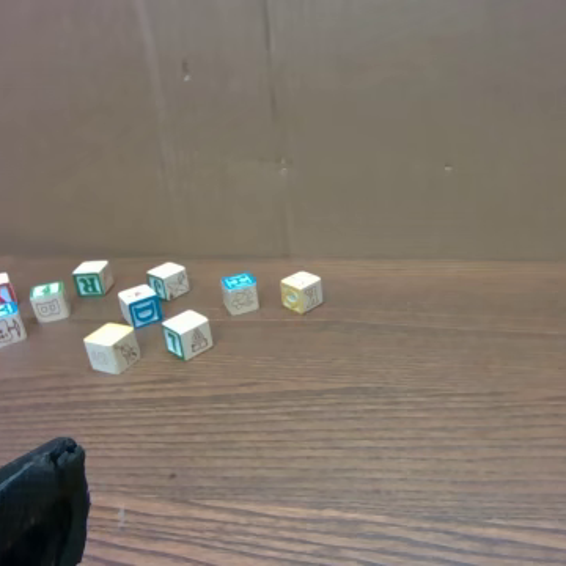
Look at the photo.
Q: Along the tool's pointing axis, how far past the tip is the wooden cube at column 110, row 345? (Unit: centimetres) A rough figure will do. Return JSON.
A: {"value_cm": 29}
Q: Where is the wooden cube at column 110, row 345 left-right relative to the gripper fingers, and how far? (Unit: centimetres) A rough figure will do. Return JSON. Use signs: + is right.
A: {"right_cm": -21}
